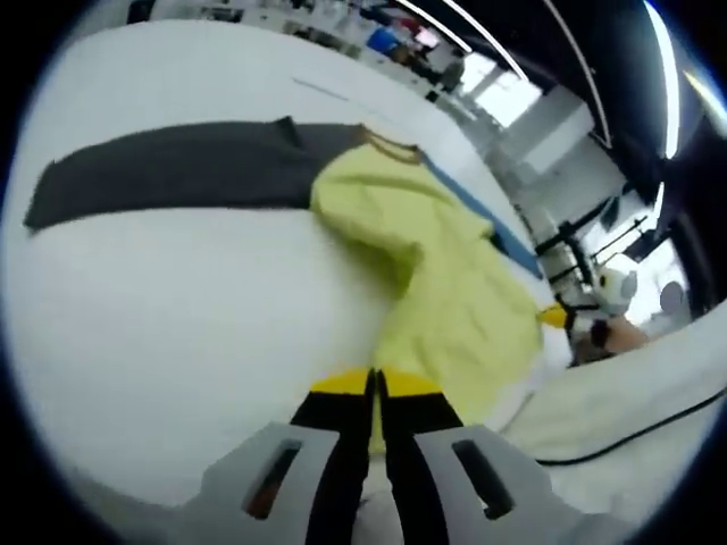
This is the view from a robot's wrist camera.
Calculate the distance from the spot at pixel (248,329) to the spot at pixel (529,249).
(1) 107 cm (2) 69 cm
2
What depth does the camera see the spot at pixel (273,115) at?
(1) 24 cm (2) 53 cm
1
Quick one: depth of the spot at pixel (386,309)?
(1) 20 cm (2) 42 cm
1
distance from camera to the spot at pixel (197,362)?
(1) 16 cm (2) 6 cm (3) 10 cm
3
